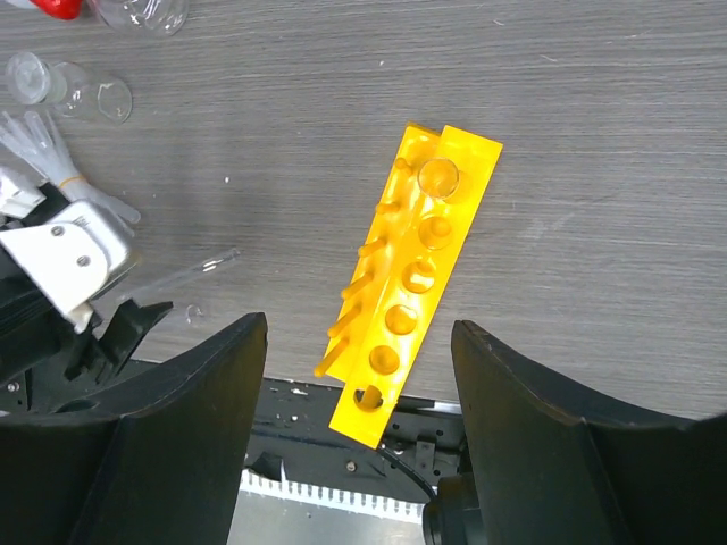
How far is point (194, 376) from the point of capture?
9.0 centimetres

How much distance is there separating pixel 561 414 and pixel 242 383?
83 millimetres

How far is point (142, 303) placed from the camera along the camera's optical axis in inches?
17.90

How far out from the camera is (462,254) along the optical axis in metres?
0.377

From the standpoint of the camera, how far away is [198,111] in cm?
40.8

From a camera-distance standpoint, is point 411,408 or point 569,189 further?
point 411,408

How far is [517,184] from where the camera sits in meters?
0.359

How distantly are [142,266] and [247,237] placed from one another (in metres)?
0.121

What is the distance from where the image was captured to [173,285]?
17.44 inches

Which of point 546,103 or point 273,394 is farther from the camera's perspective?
point 273,394

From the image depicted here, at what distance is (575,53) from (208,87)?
12.21 inches

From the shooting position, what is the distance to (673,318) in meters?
0.350

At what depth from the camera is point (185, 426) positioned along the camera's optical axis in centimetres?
8.3

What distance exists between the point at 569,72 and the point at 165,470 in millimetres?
376

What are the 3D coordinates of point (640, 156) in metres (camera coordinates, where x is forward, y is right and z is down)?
(0.337, 0.210, -0.089)

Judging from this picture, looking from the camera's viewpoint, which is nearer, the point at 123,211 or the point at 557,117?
the point at 557,117

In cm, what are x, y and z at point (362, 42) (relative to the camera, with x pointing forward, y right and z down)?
(36.7, -0.2, -19.1)

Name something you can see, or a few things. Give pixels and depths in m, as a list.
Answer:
- black strip [307, 414]: 0.434 m
